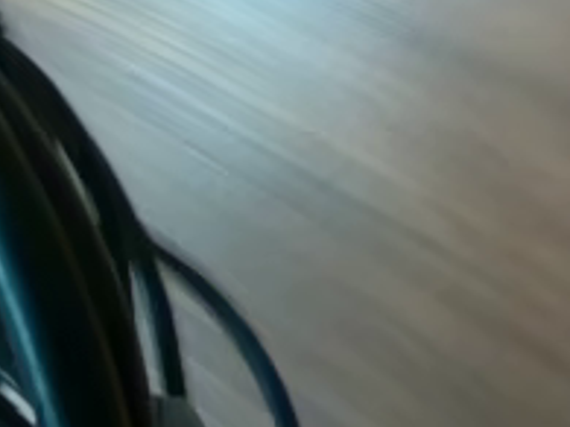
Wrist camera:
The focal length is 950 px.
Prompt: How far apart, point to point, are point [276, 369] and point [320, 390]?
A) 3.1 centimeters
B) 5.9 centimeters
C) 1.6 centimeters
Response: C)

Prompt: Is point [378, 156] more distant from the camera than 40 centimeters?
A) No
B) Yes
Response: A)

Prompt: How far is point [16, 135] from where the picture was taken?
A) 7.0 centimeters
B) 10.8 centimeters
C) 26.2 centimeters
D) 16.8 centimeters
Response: A)

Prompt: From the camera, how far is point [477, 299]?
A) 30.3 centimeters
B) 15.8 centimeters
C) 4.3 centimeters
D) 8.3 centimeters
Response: A)

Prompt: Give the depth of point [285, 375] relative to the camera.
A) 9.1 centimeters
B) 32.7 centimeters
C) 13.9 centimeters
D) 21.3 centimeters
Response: B)

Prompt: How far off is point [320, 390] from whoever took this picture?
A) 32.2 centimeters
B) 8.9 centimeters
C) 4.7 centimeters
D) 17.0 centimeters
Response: A)

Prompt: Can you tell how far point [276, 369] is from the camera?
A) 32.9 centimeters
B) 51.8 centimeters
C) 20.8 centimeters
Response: A)

